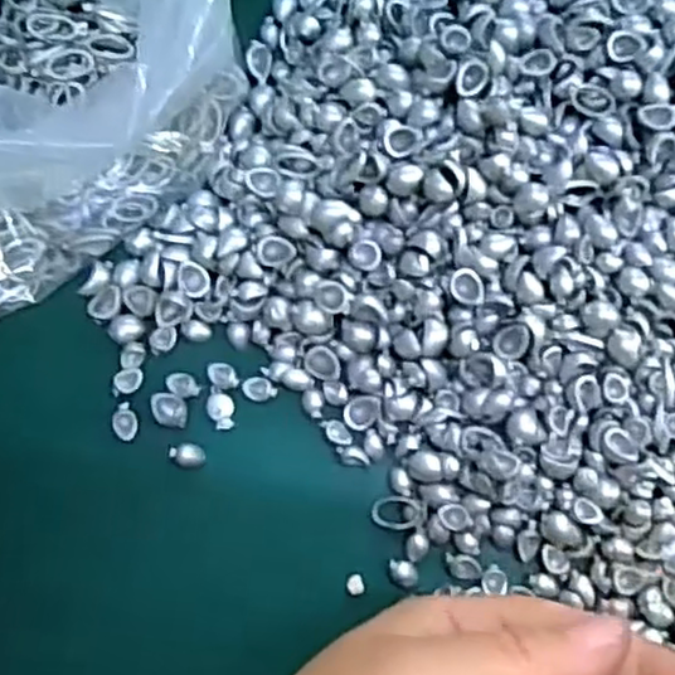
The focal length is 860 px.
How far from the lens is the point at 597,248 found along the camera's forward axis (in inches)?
10.75

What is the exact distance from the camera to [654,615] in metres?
0.257

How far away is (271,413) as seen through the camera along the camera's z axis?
0.912 ft

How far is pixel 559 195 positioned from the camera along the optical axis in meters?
0.278

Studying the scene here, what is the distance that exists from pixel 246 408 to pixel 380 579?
0.068m

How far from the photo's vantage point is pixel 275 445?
0.277m

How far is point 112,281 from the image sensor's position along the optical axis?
0.284m

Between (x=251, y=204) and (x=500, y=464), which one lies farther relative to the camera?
(x=251, y=204)

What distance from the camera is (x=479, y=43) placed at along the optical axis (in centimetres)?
28.4

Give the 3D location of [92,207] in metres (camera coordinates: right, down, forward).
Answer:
(-0.081, -0.043, 0.284)

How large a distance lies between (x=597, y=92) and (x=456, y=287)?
0.274ft

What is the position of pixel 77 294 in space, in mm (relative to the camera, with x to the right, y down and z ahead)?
(-86, -15, 285)

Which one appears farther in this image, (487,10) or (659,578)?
(487,10)

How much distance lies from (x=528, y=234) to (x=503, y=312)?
2.8 centimetres

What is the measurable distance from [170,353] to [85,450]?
0.041 m

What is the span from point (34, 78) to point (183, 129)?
0.049 meters

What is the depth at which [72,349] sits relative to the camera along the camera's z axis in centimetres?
28.1

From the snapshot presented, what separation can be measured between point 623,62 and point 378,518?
170mm

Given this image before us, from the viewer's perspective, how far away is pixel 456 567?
0.263 metres

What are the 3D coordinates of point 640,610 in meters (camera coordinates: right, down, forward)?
(0.090, 0.081, 0.258)
